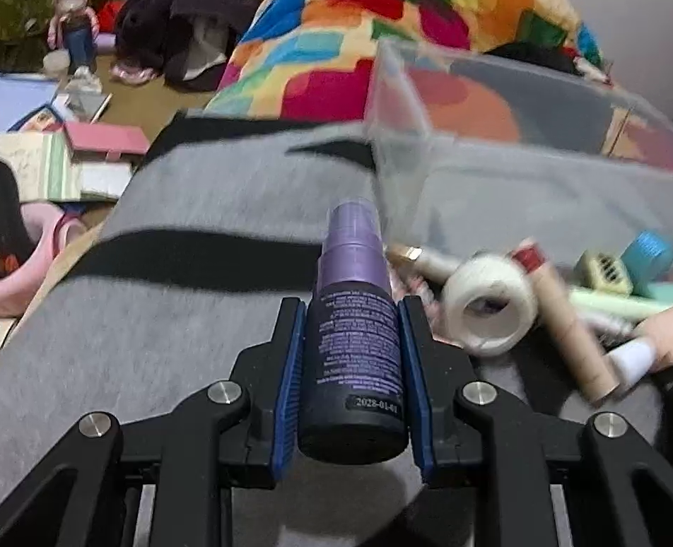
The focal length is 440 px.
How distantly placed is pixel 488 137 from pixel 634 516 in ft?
1.114

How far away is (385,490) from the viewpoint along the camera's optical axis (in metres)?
0.139

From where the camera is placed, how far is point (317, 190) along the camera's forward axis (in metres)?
0.252

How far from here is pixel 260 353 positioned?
9.5cm

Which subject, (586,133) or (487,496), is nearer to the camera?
(487,496)

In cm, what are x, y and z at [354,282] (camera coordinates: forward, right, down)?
(11.1, 0.5, 0.2)

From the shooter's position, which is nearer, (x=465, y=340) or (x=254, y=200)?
(x=465, y=340)

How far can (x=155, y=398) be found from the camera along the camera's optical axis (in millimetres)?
151

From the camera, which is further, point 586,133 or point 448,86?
point 586,133

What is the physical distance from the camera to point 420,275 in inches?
8.07

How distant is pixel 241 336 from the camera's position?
180mm

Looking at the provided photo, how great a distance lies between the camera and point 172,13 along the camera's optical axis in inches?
29.10

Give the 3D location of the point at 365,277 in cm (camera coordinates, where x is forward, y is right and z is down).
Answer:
(11.3, 0.7, 0.1)

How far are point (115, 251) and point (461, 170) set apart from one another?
171mm

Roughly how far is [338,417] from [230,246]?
146mm

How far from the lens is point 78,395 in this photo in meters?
0.142

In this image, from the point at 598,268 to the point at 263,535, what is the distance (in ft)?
0.696

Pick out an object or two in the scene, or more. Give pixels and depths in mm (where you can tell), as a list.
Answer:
- clear plastic bin (531, 162)
- cluttered desk (1, 141): 505 mm
- white tape roll (488, 304): 173 mm
- purple spray bottle (352, 346): 96 mm
- grey blanket (184, 311): 183 mm
- tan tube (573, 339): 171 mm
